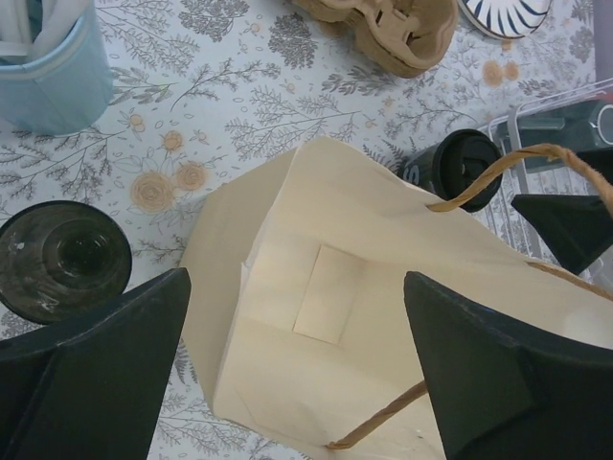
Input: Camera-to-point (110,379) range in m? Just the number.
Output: 0.089
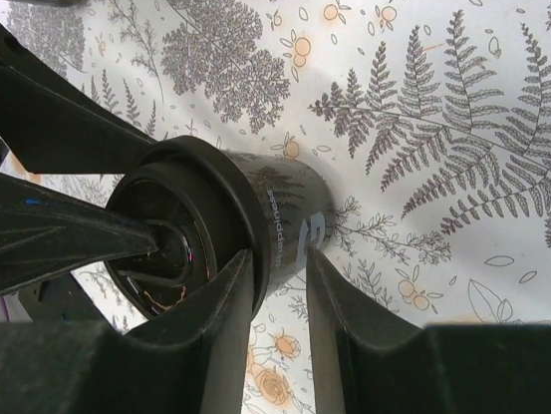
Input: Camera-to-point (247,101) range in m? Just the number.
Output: 0.257
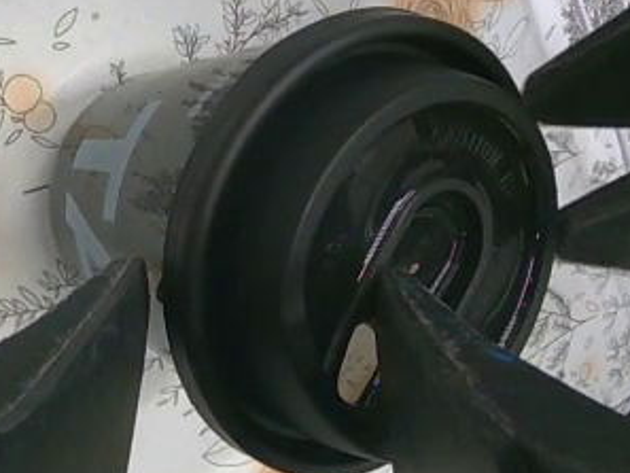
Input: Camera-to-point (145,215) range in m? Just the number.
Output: 0.234
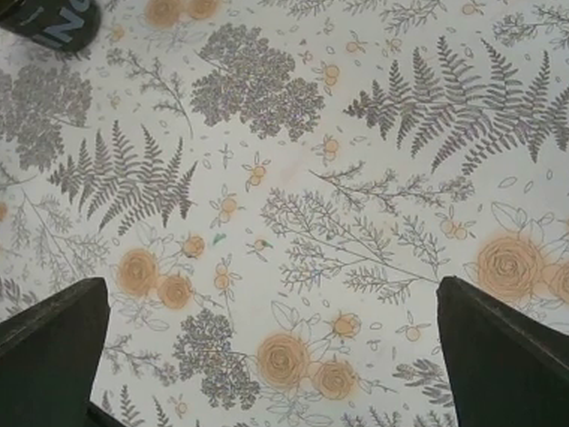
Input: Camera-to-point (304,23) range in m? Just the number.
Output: 0.475
